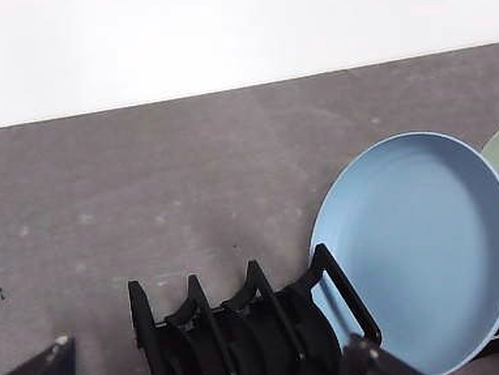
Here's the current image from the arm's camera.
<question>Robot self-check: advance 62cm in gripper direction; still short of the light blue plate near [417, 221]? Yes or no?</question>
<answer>no</answer>
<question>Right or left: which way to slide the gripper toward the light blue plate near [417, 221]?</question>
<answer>right</answer>
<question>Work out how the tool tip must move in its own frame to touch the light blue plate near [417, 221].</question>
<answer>right by 17.3cm / down by 9.2cm / forward by 35.8cm</answer>
